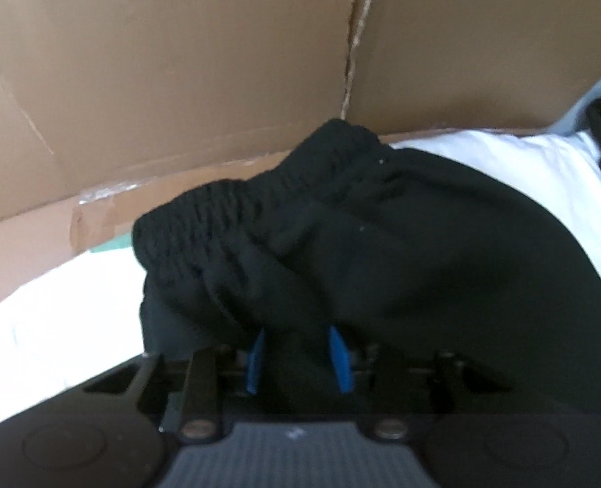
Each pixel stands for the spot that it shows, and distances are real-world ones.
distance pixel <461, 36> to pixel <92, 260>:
28.6 cm
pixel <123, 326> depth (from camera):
17.4 cm
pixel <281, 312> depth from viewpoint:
14.6 cm
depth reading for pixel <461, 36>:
16.0 cm
